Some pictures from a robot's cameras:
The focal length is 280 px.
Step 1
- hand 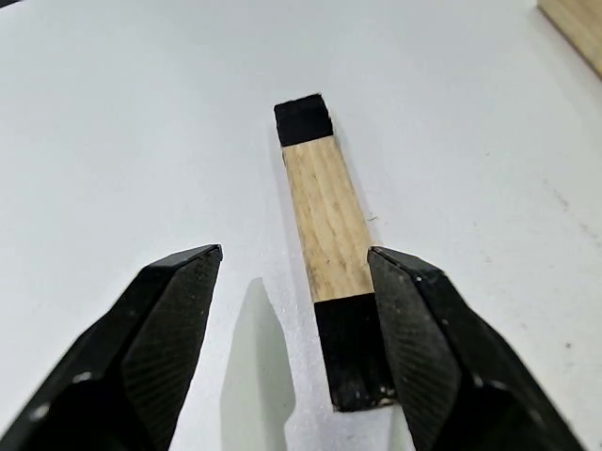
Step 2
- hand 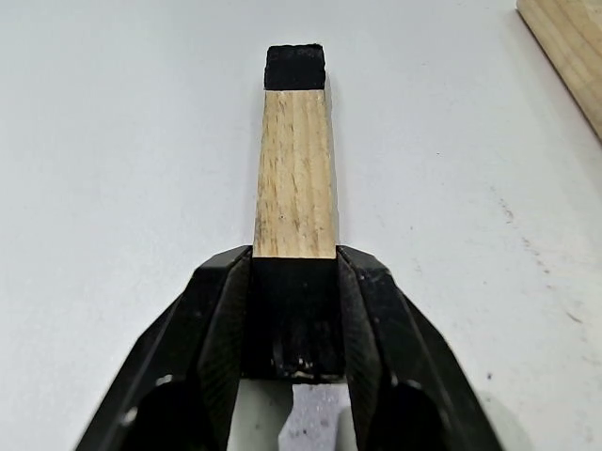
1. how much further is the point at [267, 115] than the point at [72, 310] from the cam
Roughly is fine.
2 cm more distance.
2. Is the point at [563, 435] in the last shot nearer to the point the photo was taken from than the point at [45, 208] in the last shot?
yes
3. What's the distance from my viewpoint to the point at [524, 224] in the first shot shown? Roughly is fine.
About 11 cm.
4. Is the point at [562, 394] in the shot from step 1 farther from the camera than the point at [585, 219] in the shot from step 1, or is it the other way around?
The point at [585, 219] in the shot from step 1.
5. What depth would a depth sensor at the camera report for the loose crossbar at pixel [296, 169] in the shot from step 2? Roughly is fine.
Roughly 11 cm from the viewpoint.
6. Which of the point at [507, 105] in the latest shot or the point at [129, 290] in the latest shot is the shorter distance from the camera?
The point at [129, 290] in the latest shot, by the look of it.
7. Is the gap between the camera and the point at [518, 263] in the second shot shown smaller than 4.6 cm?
no
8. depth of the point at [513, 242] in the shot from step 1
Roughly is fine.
11 cm.
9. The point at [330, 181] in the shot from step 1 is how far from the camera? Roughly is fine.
12 cm.
